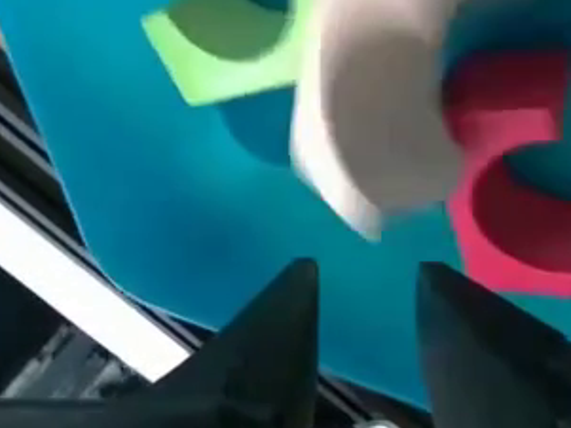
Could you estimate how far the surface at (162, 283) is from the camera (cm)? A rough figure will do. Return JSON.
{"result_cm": 20}
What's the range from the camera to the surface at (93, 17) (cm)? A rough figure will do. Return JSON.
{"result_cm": 15}
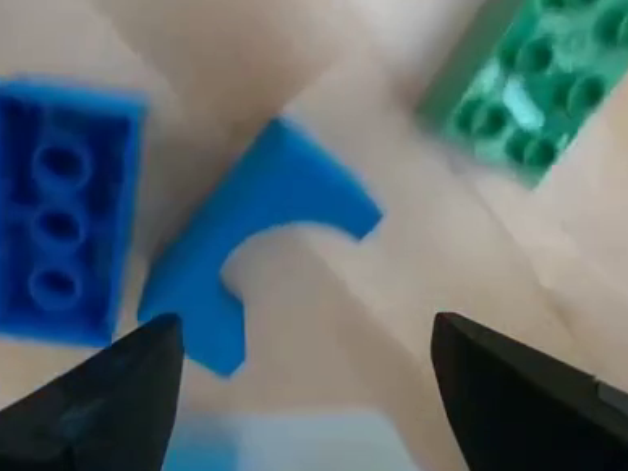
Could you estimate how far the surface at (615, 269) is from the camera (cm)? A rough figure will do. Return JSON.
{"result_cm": 18}
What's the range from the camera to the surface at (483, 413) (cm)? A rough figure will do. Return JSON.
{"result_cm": 10}
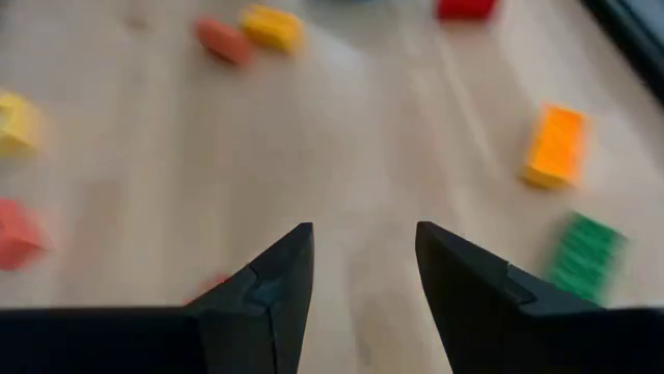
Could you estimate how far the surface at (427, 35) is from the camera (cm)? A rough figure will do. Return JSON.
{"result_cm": 36}
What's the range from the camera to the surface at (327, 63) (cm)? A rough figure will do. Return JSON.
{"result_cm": 35}
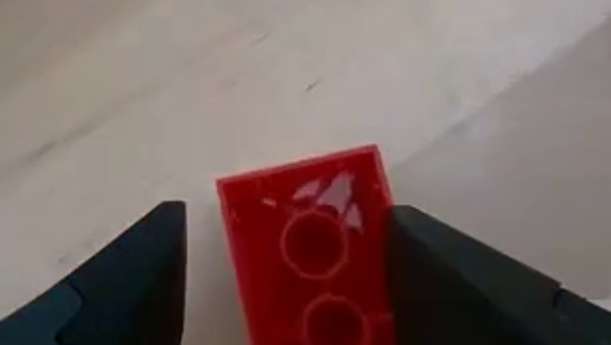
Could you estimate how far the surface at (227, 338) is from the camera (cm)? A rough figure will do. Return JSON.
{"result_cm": 14}
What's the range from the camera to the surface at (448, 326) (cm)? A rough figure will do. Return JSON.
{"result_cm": 9}
